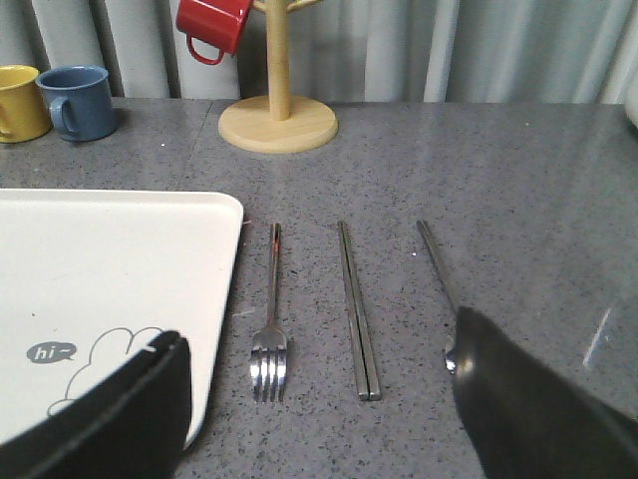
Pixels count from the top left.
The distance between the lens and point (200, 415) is 11.2 in.
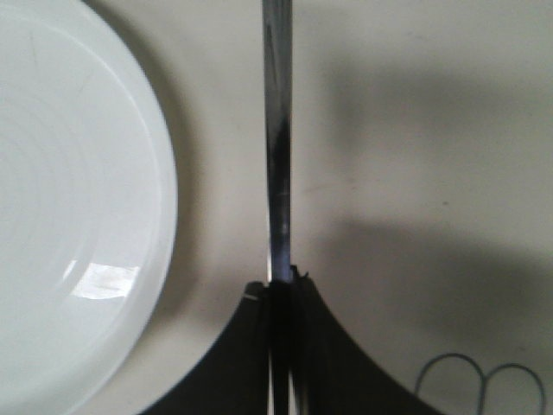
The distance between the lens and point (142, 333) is 6.3 in.
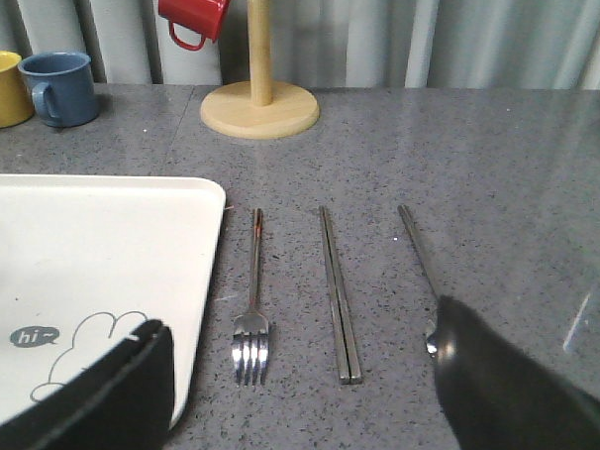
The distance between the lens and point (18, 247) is 15.8 in.
